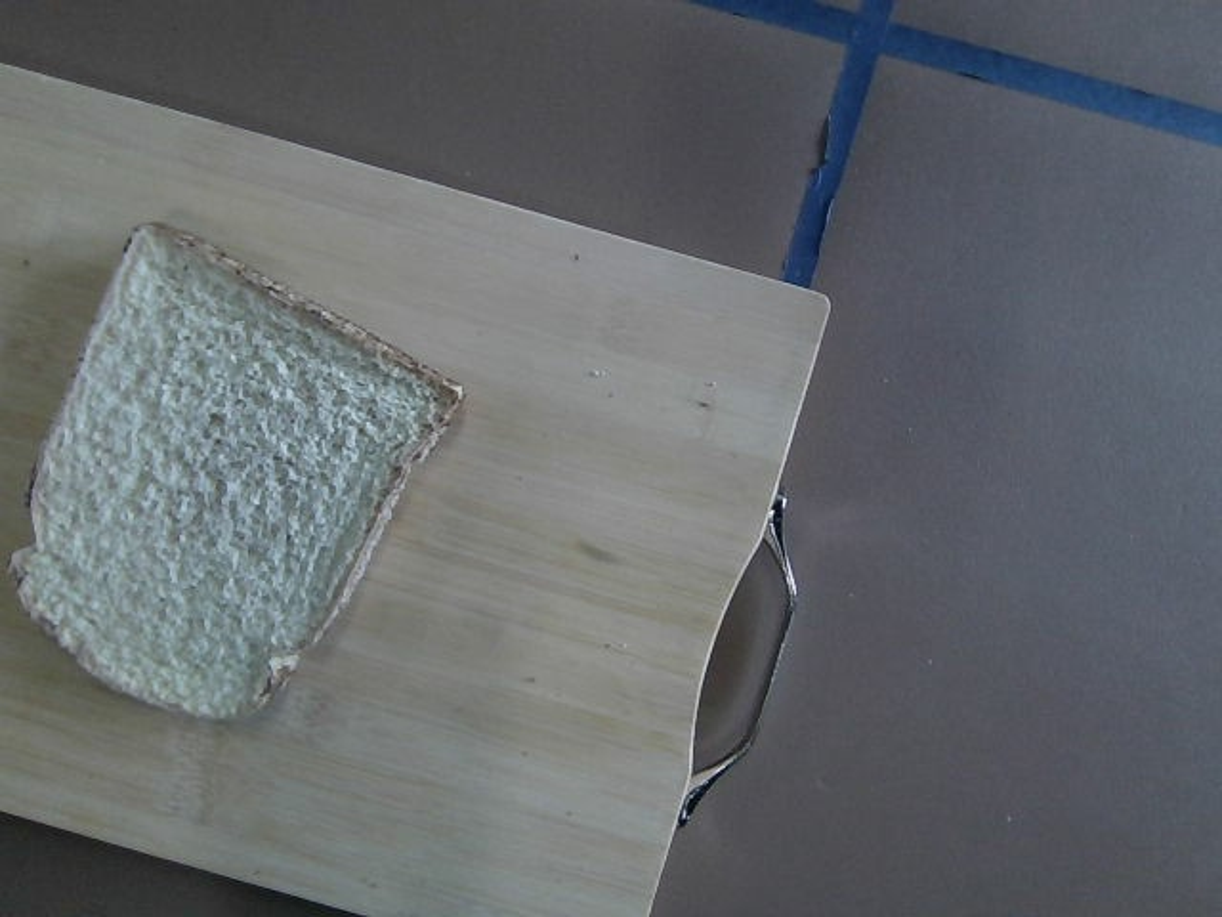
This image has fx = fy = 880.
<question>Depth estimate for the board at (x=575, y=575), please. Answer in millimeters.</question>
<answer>287 millimeters</answer>
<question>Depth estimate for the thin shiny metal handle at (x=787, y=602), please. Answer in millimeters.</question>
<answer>299 millimeters</answer>
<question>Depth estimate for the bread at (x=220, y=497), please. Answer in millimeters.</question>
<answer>282 millimeters</answer>
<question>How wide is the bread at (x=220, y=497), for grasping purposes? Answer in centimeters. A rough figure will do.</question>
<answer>11 centimeters</answer>
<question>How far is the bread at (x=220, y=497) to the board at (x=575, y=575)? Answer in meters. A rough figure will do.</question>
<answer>0.12 meters</answer>
